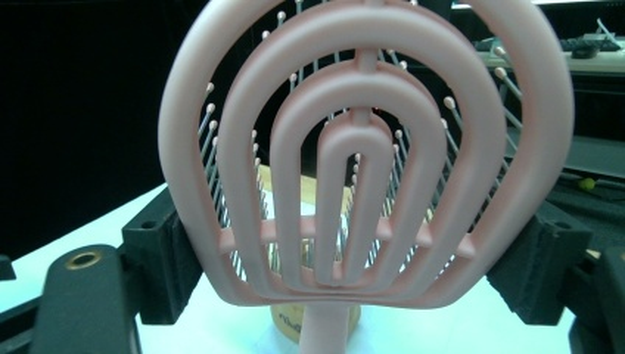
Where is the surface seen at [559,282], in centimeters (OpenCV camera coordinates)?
(5.5, 2.4, 7.1)

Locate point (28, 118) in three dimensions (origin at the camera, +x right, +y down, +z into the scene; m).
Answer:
(-0.810, -0.166, 0.910)

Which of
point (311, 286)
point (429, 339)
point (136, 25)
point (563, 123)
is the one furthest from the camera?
point (136, 25)

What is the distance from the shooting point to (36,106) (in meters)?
0.918

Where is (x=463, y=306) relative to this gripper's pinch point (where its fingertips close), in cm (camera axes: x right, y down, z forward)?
(14.2, 12.2, 20.4)

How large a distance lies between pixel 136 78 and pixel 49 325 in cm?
130.9

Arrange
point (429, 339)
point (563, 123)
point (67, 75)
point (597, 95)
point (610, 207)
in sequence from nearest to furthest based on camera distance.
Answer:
point (563, 123)
point (429, 339)
point (67, 75)
point (597, 95)
point (610, 207)

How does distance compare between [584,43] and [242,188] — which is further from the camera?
[584,43]

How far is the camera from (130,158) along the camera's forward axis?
1.208 meters

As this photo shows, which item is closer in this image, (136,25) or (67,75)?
(67,75)

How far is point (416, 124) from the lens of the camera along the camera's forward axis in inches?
2.40

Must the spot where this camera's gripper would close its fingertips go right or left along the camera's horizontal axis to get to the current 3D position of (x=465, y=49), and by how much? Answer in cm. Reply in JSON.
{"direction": "right", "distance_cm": 1.7}

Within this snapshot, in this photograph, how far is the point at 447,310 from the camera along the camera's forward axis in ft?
1.026

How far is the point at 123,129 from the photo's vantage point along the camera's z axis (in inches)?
45.39

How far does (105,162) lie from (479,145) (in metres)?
1.312

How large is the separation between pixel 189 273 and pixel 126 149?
50.87 inches

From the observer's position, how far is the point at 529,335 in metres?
0.284

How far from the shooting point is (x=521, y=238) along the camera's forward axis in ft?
0.244

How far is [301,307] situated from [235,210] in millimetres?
209

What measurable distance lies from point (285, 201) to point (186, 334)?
0.308 meters

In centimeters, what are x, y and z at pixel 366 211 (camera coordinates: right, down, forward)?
(1.2, 0.8, 7.1)

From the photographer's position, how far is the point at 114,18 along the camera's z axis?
1.041 metres

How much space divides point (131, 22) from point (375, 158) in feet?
4.325

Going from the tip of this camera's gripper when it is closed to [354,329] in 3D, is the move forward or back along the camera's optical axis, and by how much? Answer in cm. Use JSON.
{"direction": "forward", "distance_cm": 19.0}

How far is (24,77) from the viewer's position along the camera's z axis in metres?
0.879

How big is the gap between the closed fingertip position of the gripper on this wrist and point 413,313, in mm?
254

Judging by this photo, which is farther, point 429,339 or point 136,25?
point 136,25
